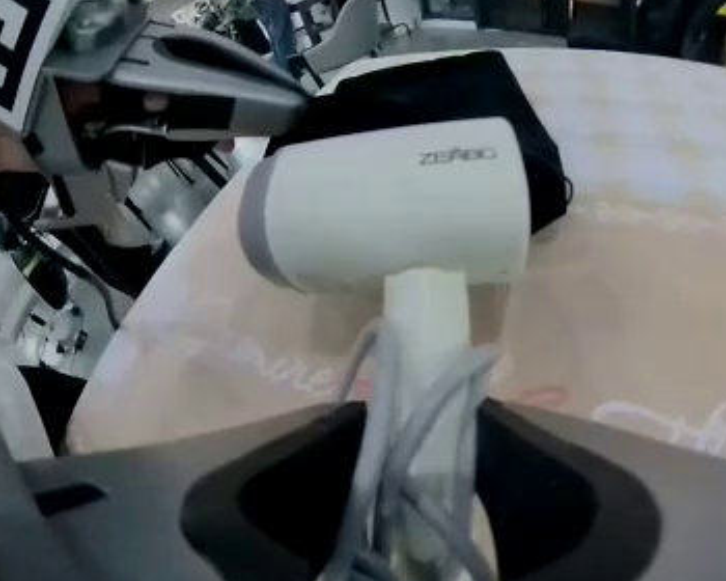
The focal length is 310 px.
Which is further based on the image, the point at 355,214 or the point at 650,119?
the point at 650,119

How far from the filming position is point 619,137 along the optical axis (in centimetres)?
20.1

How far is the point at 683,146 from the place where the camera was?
169 mm

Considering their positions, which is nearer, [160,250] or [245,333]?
[245,333]

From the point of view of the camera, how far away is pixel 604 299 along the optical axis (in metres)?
0.151

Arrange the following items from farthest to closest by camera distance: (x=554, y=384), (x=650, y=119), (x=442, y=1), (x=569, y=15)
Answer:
(x=442, y=1), (x=569, y=15), (x=650, y=119), (x=554, y=384)

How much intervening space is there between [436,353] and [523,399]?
8.1 centimetres

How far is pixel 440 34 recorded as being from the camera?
97.32 inches

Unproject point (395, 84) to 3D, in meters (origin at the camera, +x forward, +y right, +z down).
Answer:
(0.365, 0.034, -0.275)

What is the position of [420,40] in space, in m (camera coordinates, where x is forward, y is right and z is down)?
(2.510, 0.475, -2.477)

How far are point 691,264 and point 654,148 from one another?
126mm

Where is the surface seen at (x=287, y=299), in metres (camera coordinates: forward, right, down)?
(0.245, -0.058, 0.008)

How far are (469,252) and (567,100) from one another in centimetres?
29.3

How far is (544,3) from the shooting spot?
1620 millimetres

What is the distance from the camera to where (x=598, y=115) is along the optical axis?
223 mm

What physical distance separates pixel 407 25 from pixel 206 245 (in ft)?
12.135

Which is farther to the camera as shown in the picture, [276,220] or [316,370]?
[316,370]

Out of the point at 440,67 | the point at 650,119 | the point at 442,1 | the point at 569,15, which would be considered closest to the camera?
the point at 650,119

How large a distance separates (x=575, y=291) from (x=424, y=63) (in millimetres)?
383

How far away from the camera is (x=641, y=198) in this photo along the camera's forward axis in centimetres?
16.8

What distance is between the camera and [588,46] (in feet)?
2.786

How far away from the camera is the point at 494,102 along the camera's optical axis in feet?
0.898

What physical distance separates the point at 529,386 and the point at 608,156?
0.206m
